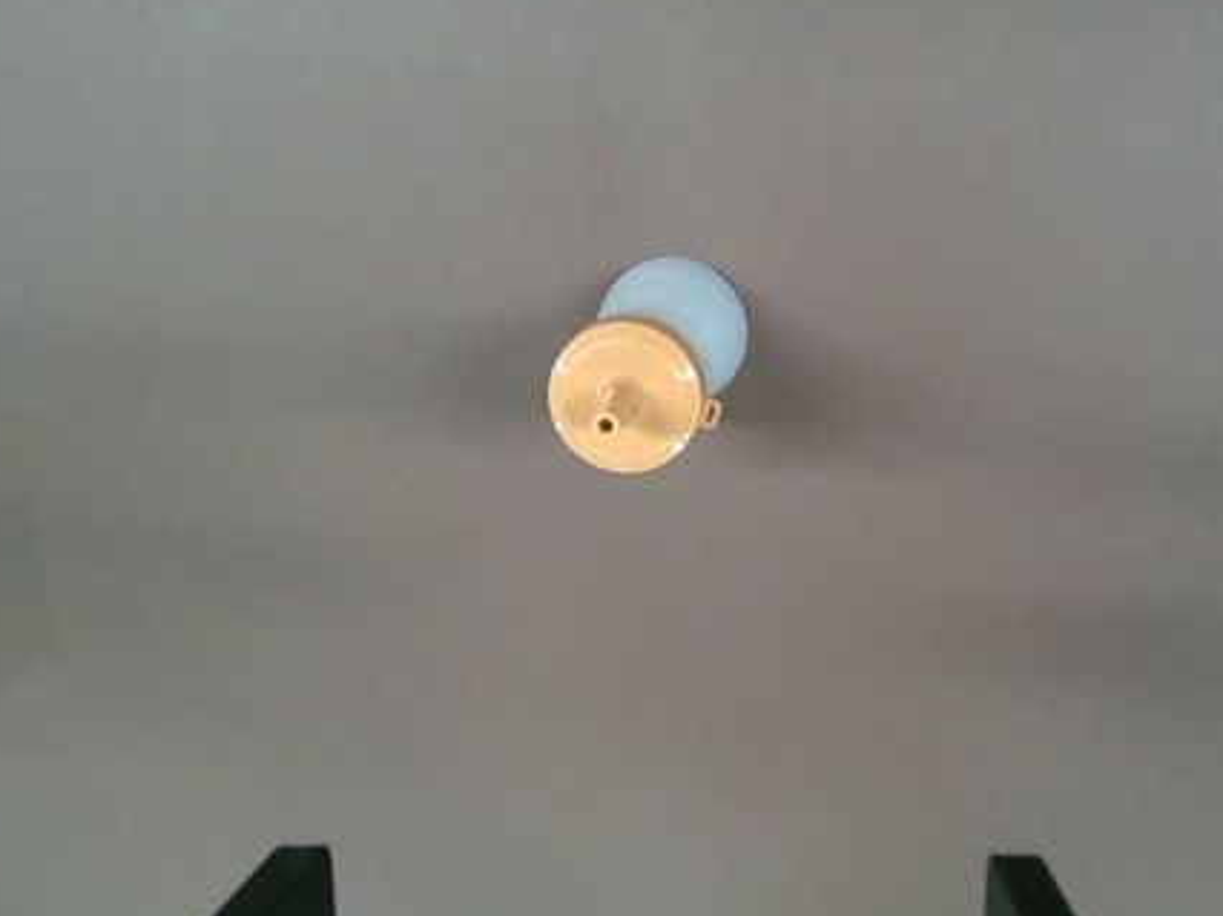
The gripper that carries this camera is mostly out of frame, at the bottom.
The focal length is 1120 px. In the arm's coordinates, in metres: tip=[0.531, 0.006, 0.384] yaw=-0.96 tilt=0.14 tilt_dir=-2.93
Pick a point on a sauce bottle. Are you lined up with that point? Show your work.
Sauce bottle: pixel (644, 380)
Going straight down, the gripper lands at: (755, 402)
Offset right in the image: about -0.032 m
Offset up in the image: about 0.037 m
Image right, in the arm's axes = (cos(yaw), sin(yaw)) = (cos(-0.96), sin(-0.96)) = (0.574, -0.819)
Image up, in the arm's axes = (-sin(yaw), cos(yaw)) = (0.819, 0.574)
Move = offset right * image right + offset up * image up = -0.032 * (0.574, -0.819) + 0.037 * (0.819, 0.574) = (0.012, 0.047) m
Target = tip + move = (0.531, 0.006) + (0.012, 0.047) = (0.543, 0.053) m
Length of the move = sqrt(0.012^2 + 0.047^2) = 0.049 m
Lined up (within 0.02 m)? 0.049 >= 0.02, so no
